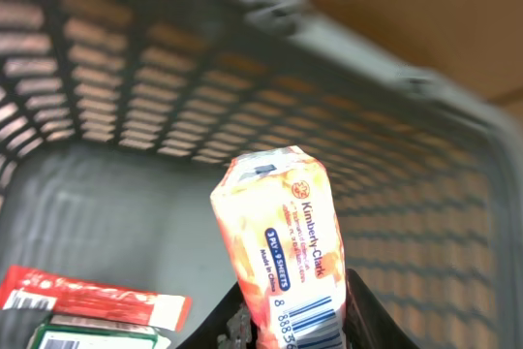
I need the distance from the fingertips to the packet seen at (272, 202). [inches] Number only.
1.5

Measure the gap from the fingertips to the red stick pack seen at (33, 289). [inches] Number only.
11.4

